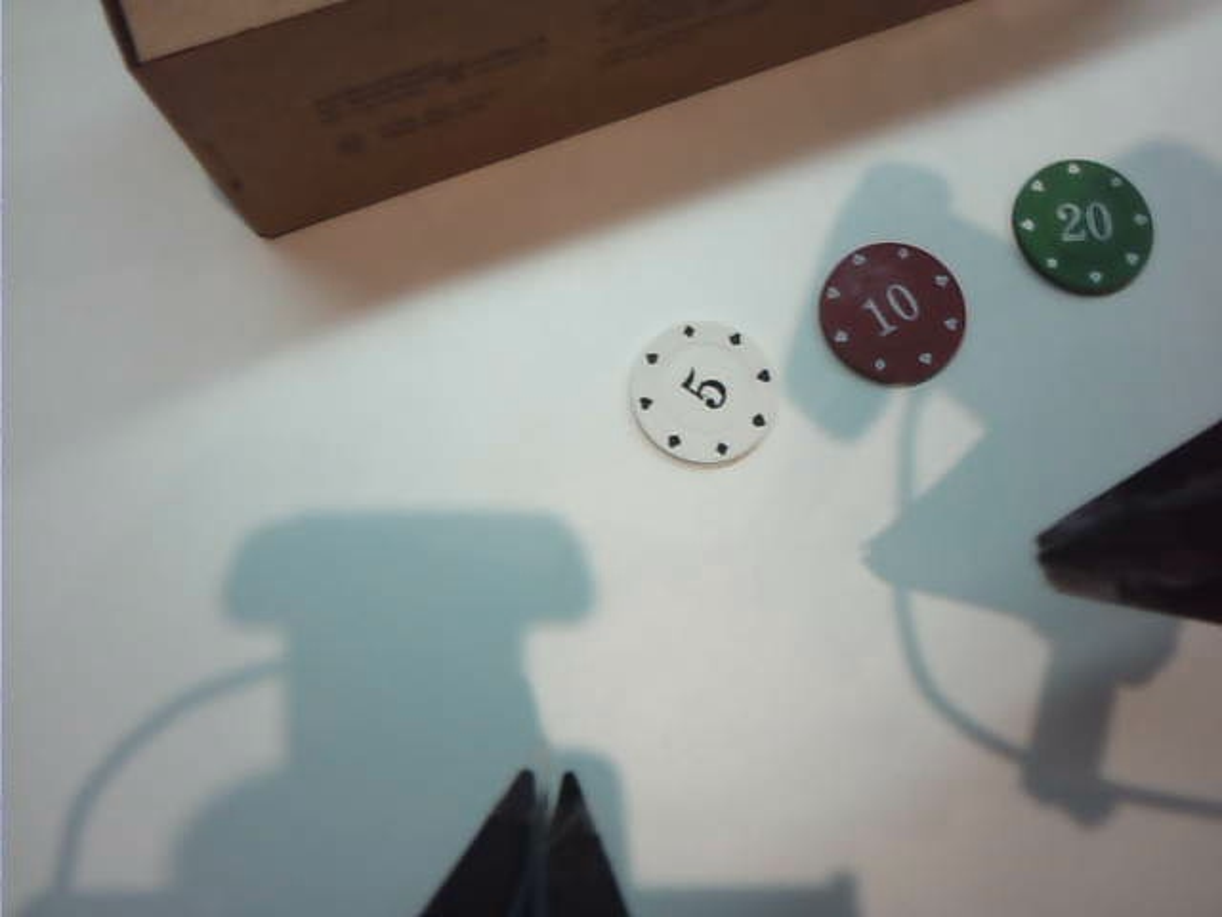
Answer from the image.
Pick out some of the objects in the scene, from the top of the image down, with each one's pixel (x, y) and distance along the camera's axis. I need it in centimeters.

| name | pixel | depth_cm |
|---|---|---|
| brown cardboard box | [302, 111] | 19.9 |
| green poker chip | [1081, 224] | 24.2 |
| dark red poker chip | [894, 314] | 23.5 |
| white poker chip | [703, 392] | 22.8 |

